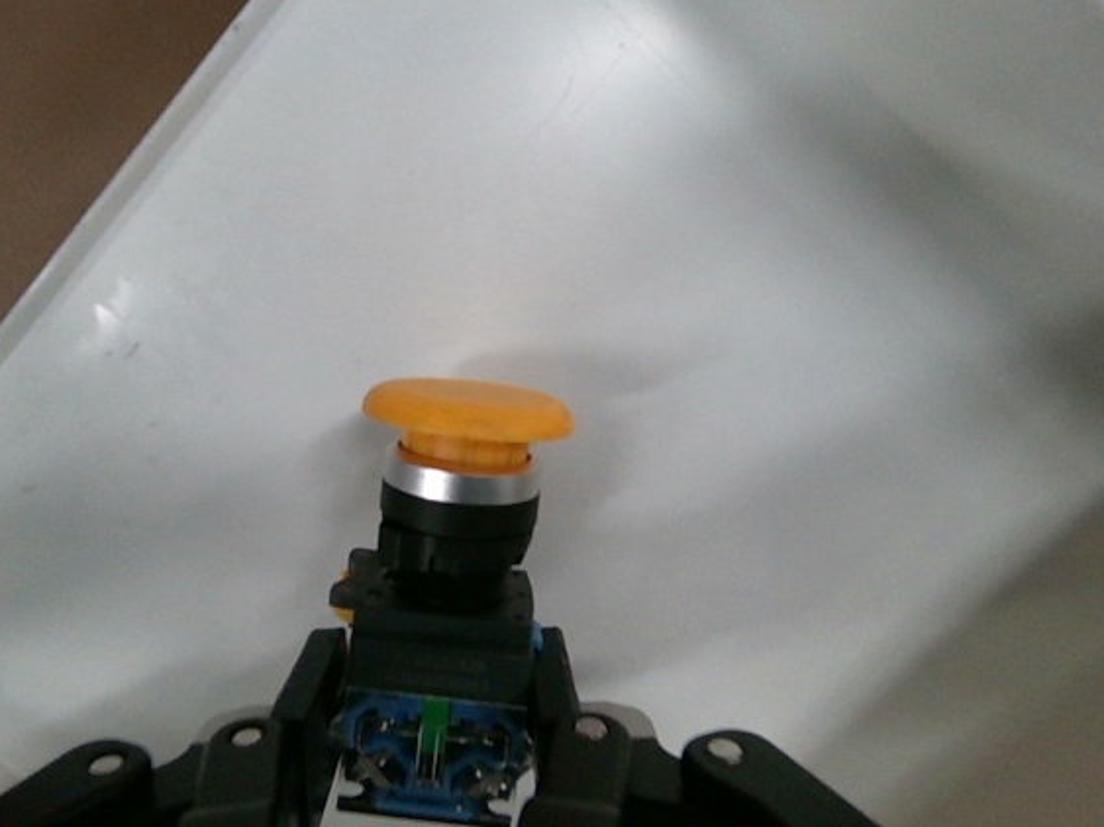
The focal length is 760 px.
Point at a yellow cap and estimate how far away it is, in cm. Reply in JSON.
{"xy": [465, 426], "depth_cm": 13.6}
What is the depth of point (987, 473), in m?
0.169
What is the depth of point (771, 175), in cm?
15.8
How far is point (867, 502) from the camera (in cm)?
17.0
